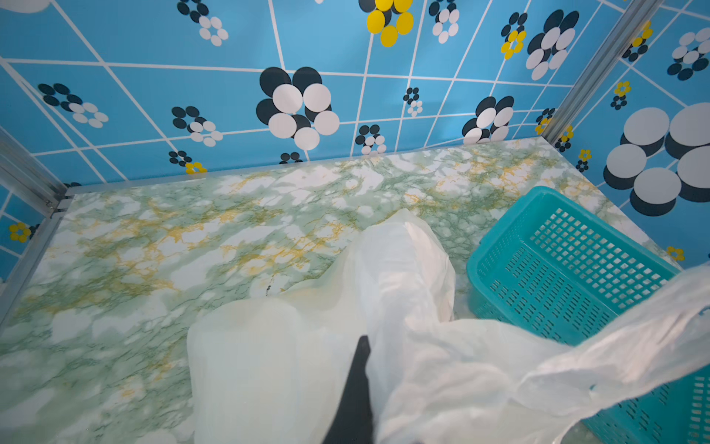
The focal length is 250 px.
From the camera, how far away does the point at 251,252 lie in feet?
1.37

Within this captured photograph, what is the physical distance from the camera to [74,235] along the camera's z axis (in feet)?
1.31

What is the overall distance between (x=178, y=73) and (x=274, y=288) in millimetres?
358

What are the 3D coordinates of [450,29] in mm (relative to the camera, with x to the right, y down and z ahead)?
(153, -314, 475)

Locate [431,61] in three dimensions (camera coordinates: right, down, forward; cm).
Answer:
(12.4, -27.6, 50.9)

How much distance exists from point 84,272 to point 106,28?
325 mm

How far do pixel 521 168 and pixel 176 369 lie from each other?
753mm

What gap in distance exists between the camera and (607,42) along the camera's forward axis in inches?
22.87

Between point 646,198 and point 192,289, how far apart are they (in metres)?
0.94

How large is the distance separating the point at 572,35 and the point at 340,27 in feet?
1.71

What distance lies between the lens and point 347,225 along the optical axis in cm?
47.1

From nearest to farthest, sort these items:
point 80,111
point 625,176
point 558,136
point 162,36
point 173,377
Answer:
point 173,377, point 162,36, point 80,111, point 625,176, point 558,136

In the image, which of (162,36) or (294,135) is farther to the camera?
(294,135)

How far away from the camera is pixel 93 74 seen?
37.2 cm

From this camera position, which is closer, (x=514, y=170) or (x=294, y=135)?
(x=294, y=135)

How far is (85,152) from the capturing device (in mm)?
443

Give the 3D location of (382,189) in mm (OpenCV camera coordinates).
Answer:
(27, -34, 535)

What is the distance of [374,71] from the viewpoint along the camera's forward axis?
1.612ft

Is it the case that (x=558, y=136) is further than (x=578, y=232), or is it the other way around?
(x=558, y=136)

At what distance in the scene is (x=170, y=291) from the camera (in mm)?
366

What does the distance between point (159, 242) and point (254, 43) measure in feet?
1.12

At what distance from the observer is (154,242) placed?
0.41 m

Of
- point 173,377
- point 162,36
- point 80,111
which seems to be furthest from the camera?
point 80,111
